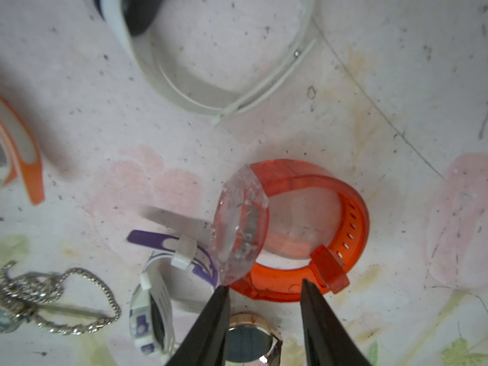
How big is the sideways gap from the hand to the orange watch near x=235, y=247, and which way?
11mm to the left
Does the hand have to go higher or lower in its camera image to point at the orange watch near x=235, y=247?
Up
Find the depth of the orange watch near x=235, y=247.
Roughly 75mm
